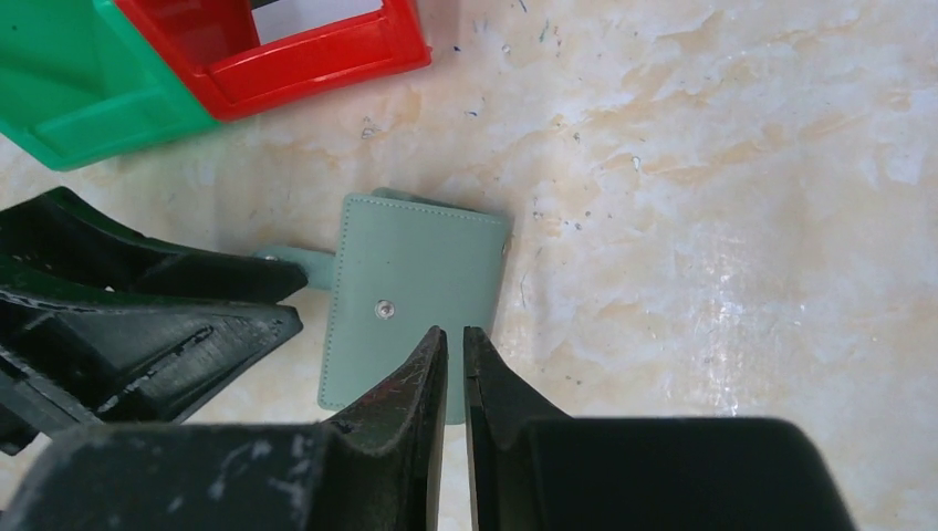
whats the distance gripper tips -> the card holder at <408, 260>
(in cm)
~8.2 cm
